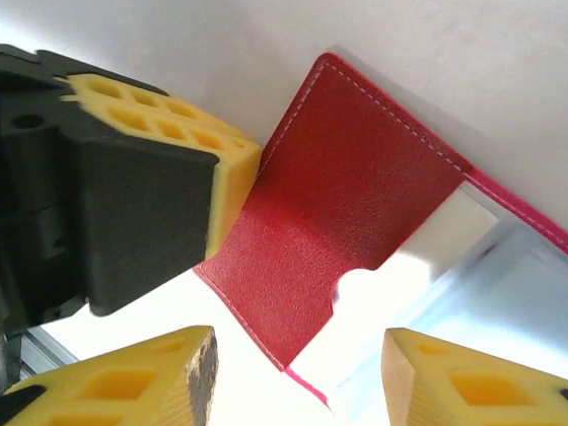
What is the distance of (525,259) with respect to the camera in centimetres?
11.0

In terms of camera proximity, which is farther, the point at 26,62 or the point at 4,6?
the point at 4,6

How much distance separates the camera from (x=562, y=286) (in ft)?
0.349

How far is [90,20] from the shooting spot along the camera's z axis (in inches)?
6.86

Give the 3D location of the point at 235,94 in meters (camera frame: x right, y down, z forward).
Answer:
(-0.018, -0.043, 0.146)

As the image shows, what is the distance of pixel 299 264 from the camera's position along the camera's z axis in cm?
14.7

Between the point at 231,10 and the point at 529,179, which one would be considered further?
the point at 231,10

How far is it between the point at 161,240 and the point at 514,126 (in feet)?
0.329

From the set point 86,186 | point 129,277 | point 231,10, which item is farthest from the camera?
point 231,10

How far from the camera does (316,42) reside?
12.6 centimetres

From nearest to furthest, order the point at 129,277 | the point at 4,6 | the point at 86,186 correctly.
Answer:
the point at 86,186 < the point at 129,277 < the point at 4,6

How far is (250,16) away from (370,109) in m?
0.054

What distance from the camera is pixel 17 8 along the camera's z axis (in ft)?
0.649

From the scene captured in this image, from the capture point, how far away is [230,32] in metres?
0.141

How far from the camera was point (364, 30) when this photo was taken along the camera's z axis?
0.118 meters

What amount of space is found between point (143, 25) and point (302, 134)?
84mm

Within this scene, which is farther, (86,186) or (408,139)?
(408,139)

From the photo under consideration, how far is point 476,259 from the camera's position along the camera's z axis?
0.381 ft

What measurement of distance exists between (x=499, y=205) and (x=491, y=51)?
4.2 centimetres

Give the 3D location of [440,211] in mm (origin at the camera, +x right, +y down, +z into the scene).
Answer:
(47, 0, 119)

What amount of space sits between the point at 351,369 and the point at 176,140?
0.333ft

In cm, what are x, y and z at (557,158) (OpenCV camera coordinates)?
(7.2, -1.4, 10.1)

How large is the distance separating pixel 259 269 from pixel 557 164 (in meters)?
0.104
